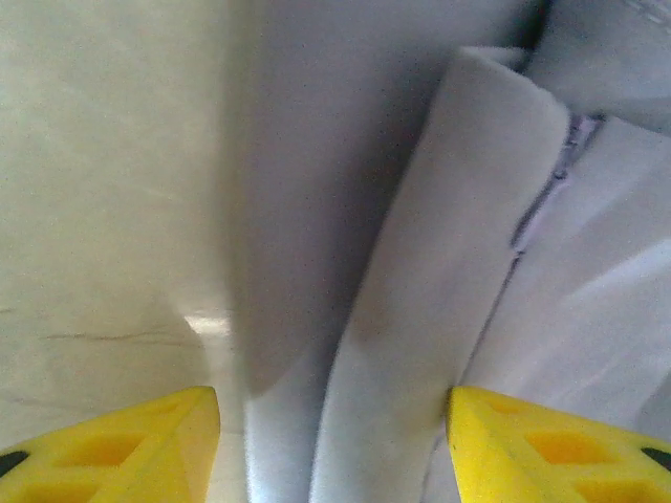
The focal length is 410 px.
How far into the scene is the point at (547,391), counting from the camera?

0.135 metres or so.

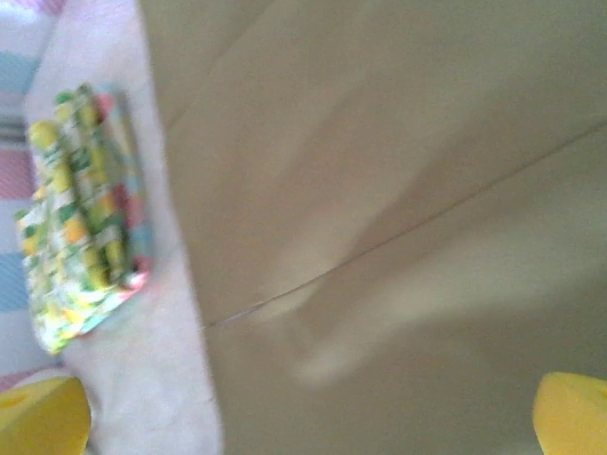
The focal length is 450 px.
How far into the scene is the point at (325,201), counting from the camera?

0.247 metres or so.

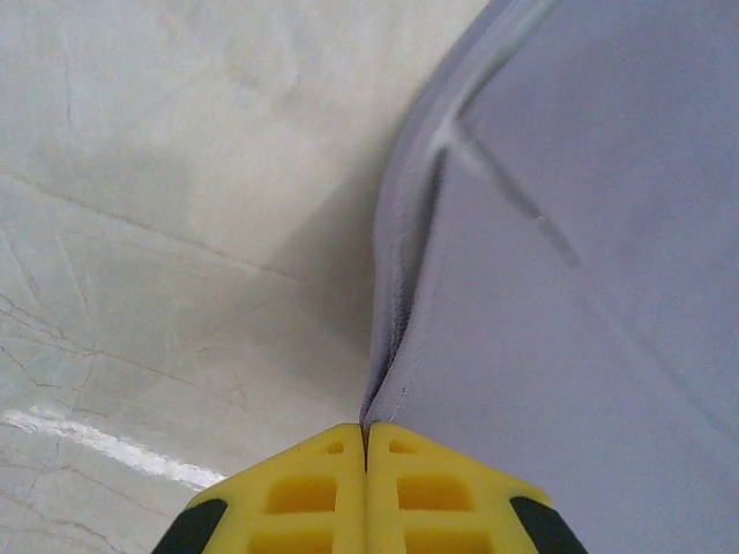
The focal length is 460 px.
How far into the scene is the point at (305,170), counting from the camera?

0.138 metres or so.

